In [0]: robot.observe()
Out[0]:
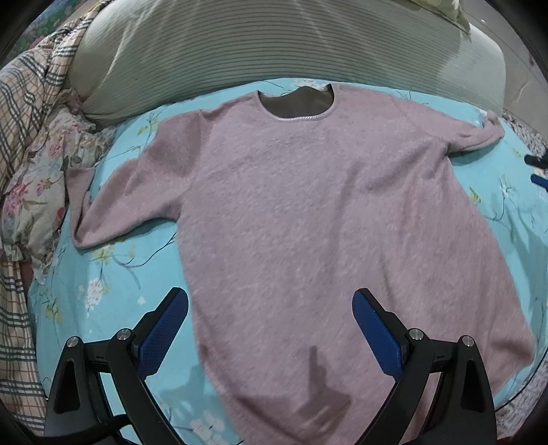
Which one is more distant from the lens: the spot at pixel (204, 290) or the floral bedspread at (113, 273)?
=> The floral bedspread at (113, 273)
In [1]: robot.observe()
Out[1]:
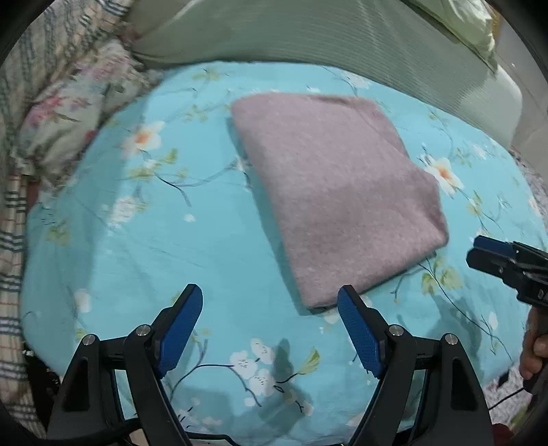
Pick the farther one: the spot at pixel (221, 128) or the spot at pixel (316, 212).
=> The spot at pixel (221, 128)
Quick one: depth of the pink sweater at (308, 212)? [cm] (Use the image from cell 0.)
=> Roughly 25.0 cm
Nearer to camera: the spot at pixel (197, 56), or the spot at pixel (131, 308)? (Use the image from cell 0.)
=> The spot at pixel (131, 308)
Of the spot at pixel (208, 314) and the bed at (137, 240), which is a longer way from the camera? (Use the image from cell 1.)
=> The bed at (137, 240)
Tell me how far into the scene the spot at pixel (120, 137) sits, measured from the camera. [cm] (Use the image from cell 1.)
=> Roughly 30.8 cm
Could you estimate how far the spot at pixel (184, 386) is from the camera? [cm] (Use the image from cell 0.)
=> Roughly 18.2 cm
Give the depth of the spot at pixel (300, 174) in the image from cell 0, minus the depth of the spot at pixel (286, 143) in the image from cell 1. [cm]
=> 3.6 cm
